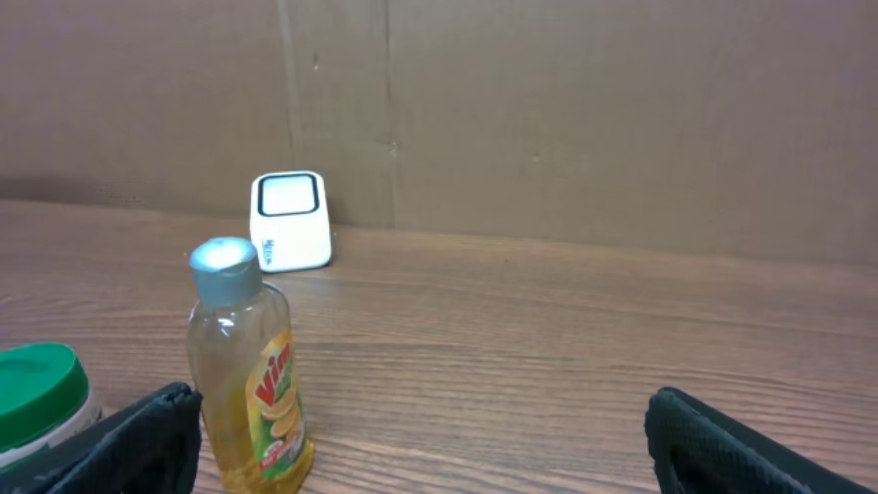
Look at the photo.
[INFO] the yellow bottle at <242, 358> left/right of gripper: left
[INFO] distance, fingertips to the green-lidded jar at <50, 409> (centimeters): 22.5
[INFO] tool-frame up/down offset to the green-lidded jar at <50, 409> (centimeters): 9.0 down
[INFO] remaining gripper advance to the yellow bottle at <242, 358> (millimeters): 108
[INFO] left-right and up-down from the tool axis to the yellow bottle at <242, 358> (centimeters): 9.8 left; 7.5 down
